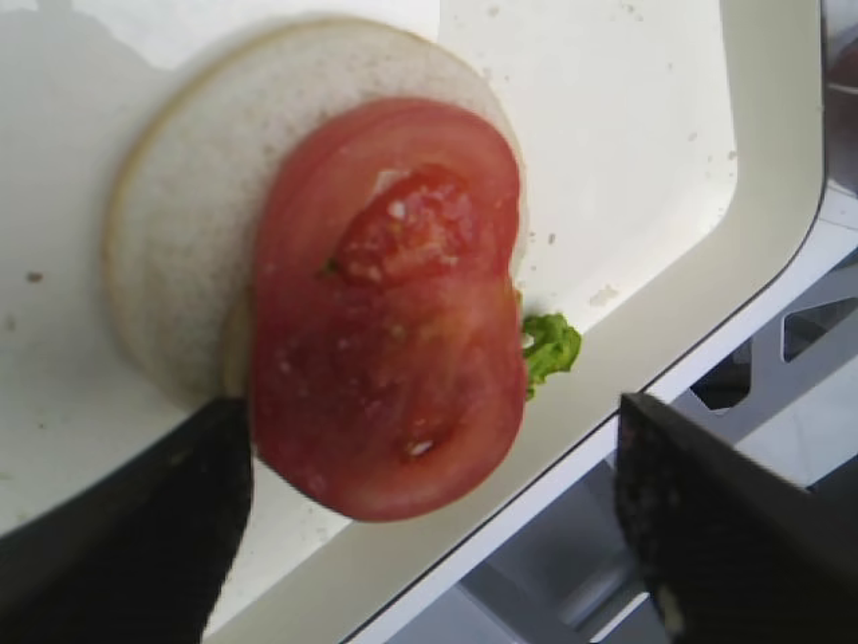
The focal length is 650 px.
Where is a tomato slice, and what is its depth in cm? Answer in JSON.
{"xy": [389, 381], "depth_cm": 14.0}
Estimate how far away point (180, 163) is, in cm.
11.9
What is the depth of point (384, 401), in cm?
14.1
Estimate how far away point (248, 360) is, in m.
0.130
